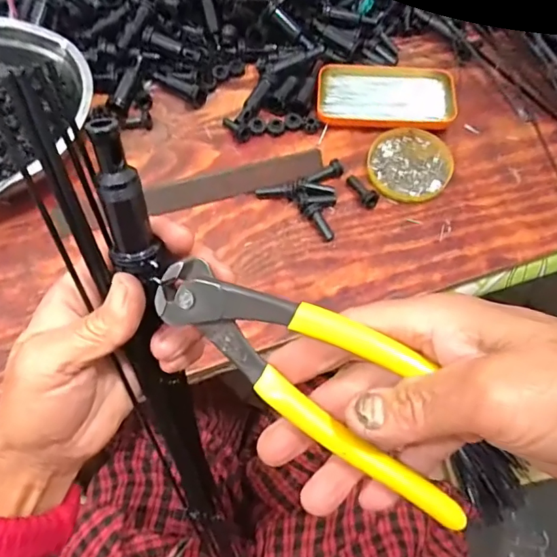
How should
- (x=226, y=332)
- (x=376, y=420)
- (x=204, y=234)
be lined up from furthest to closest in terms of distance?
(x=204, y=234), (x=226, y=332), (x=376, y=420)

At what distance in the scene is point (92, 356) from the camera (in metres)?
0.226

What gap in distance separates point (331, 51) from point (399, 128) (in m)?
0.124

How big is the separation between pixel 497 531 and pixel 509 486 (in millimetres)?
95

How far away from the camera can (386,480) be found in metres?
0.218

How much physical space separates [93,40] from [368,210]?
35.9cm

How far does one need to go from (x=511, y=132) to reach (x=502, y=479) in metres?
0.819

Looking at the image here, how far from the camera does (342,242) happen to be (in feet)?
1.551

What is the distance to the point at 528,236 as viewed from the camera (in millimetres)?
477

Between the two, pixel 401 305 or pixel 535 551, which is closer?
pixel 401 305

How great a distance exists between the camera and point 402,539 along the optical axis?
0.493 meters

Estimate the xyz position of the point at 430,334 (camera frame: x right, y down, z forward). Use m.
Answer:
(0.059, 0.022, 0.192)

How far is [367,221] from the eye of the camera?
48.0 centimetres

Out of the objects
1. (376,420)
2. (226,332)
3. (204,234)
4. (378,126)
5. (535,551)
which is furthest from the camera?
(535,551)

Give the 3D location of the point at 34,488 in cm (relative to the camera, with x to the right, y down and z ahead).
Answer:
(-12.8, 11.1, 26.1)

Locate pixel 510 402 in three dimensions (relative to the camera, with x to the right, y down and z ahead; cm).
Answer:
(7.4, 3.9, 15.8)

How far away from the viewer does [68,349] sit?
22.4 cm

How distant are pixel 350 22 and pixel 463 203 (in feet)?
0.828

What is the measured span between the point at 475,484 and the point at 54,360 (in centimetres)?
105.5

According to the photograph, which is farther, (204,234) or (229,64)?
(229,64)

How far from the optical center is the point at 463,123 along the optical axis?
0.539m

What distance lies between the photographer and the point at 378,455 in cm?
21.8

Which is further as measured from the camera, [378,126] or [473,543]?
[473,543]
